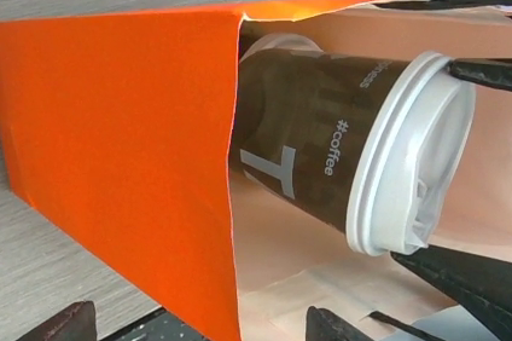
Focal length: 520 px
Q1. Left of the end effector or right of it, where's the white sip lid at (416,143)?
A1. right

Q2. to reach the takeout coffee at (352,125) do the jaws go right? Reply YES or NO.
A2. YES.

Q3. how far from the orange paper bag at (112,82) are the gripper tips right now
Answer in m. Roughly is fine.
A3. 0.09

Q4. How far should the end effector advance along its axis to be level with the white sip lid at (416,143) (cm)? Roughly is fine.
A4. 7

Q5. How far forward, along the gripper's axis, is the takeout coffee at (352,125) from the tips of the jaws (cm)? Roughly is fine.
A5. 8

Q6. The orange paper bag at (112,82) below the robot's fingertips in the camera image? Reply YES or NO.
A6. NO.

